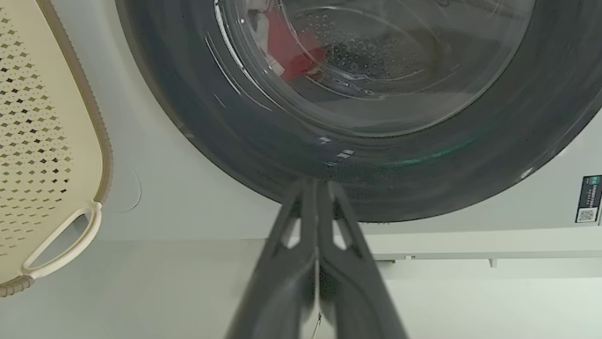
Is the point at <225, 115> in excess of 20 cm from the lens? Yes or no?
Answer: yes
In this picture, how far from the camera is the point at <249, 125>, in centimetres? Number only.
Answer: 45.7
What's the range from the camera to the point at <112, 189>, in centimetres? Number only.
Answer: 56.7
Estimate depth: the point at <133, 173>. Answer in centimetres. Number only.
Answer: 54.9
Find the distance between the point at <427, 98> and the camera. Answer in centimetres. Number only.
Answer: 46.6
